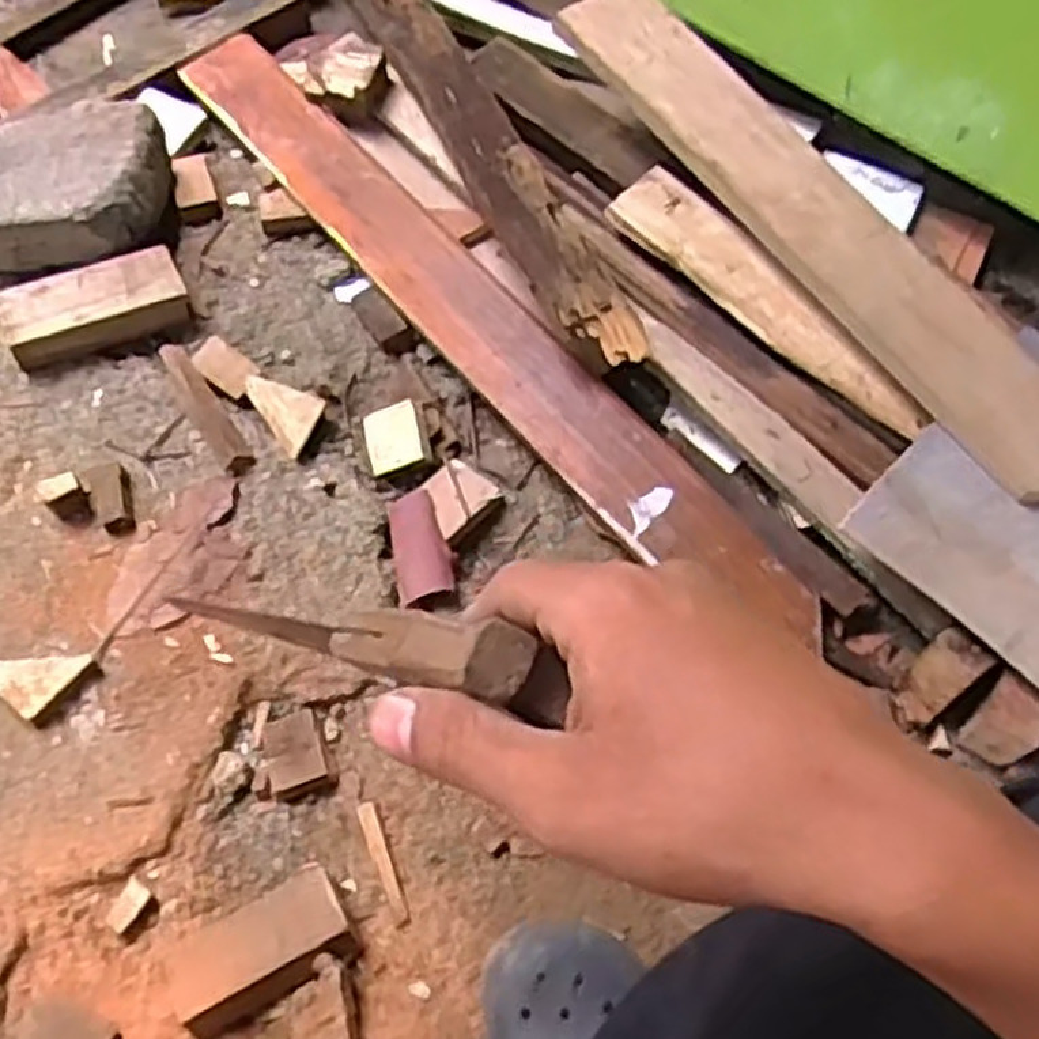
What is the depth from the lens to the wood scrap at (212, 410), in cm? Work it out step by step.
Edges: (160, 347), (245, 469)
Physical size across the view ≈ 12.9 cm
Size in the image = √((245 - 160)² + (469 - 347)²) = 149 px
Focal length ≈ 1060 px
Depth = focal length × physical size / size in the image = 1060 × 12.9 / 149 = 91.8 cm
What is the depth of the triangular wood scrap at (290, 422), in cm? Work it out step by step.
Edges: (245, 381), (319, 421)
Physical size across the view ≈ 7.4 cm
Size in the image = √((319 - 245)² + (421 - 381)²) = 84 px
Depth = focal length × physical size / size in the image = 1060 × 7.4 / 84 = 93.4 cm
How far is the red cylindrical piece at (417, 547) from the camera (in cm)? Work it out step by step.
Edges: (413, 490), (430, 604)
Physical size across the view ≈ 9.4 cm
Size in the image = √((430 - 413)² + (604 - 490)²) = 115 px
Depth = focal length × physical size / size in the image = 1060 × 9.4 / 115 = 86.6 cm
